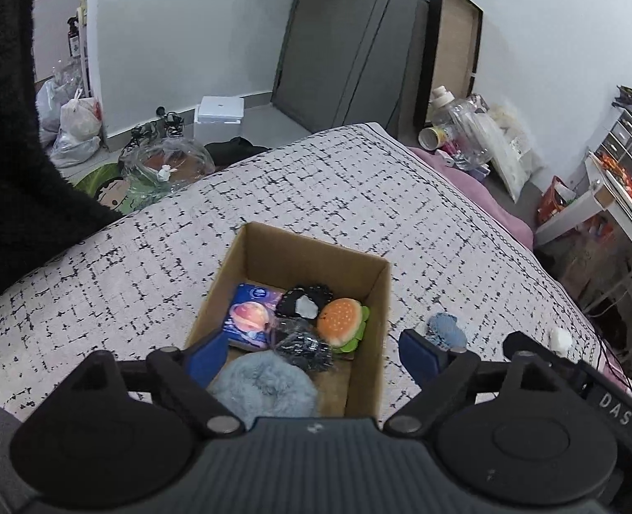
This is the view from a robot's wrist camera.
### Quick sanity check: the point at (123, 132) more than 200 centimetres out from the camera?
No.

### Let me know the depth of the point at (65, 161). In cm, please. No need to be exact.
93 centimetres.

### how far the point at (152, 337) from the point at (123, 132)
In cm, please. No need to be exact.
116 centimetres.

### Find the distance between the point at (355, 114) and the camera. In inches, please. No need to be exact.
50 inches.

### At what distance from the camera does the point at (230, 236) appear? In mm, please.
395 millimetres.

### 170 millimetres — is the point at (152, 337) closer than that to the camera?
No.

